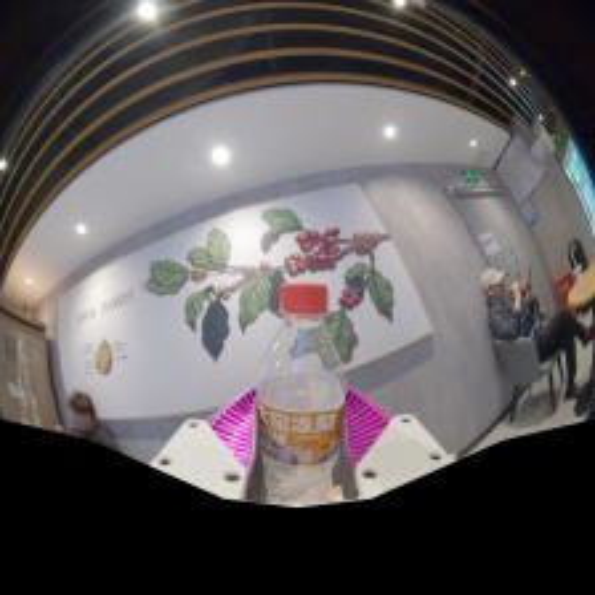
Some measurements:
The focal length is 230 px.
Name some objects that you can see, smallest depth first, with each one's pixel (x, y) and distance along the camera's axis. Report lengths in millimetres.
1. coffee plant wall poster: [184, 322], 1300 mm
2. white cap: [490, 277], 1306 mm

